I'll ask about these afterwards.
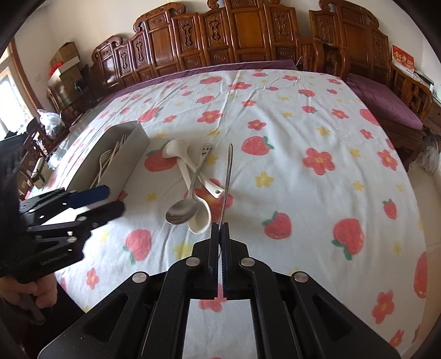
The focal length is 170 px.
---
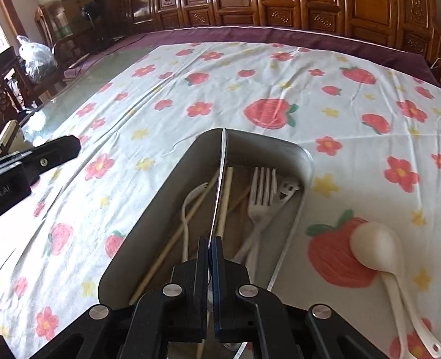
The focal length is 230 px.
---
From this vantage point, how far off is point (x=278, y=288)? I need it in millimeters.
187 millimetres
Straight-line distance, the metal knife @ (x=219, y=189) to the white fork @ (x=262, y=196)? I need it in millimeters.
44 millimetres
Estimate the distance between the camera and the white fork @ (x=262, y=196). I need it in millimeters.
241 millimetres
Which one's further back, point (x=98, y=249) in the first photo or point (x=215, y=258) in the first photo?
Point (x=98, y=249) in the first photo
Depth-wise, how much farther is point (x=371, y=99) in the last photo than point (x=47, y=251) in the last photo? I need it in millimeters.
93 millimetres
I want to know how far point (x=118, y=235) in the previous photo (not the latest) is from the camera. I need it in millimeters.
224 millimetres
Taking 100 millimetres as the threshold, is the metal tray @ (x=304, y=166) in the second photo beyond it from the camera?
Yes
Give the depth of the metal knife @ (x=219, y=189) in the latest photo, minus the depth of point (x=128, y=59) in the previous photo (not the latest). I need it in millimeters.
-855 millimetres
